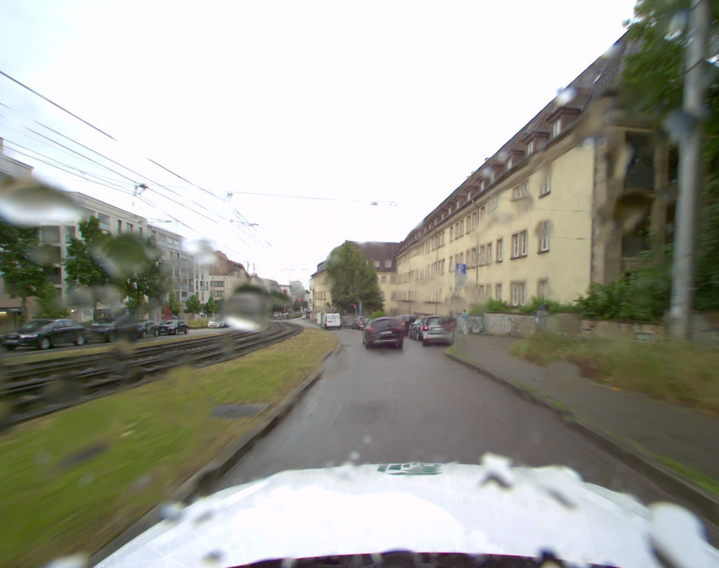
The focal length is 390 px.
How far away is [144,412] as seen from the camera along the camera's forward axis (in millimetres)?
5767

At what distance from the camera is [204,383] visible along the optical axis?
8.13 metres

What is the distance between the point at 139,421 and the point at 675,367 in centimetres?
782

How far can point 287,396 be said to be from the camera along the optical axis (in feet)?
22.6

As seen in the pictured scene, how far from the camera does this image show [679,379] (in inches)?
211

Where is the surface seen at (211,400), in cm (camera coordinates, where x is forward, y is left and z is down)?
(653, 236, 188)

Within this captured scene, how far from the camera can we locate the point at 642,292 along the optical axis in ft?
40.2

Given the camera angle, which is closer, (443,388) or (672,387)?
(672,387)

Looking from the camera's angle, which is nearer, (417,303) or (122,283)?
(122,283)

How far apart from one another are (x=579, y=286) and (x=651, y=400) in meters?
18.5

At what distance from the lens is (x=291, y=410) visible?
6.43 m

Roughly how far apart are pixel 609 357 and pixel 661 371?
1381 millimetres

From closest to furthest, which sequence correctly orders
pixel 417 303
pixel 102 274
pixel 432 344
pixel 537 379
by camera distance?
1. pixel 537 379
2. pixel 432 344
3. pixel 102 274
4. pixel 417 303

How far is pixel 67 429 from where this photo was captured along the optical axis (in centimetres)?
526

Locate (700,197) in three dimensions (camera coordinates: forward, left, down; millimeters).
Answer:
(7566, -7210, -1816)

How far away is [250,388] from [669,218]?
92.3 feet

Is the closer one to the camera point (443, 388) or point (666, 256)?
point (443, 388)

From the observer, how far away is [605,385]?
6.38 metres

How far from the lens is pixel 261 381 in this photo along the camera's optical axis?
26.7 feet

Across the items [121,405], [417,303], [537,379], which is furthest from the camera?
[417,303]

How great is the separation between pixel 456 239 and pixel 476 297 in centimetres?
998

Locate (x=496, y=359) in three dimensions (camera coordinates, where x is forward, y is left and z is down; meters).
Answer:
(10.62, -3.97, 2.12)

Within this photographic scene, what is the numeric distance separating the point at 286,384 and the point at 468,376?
4.13 m
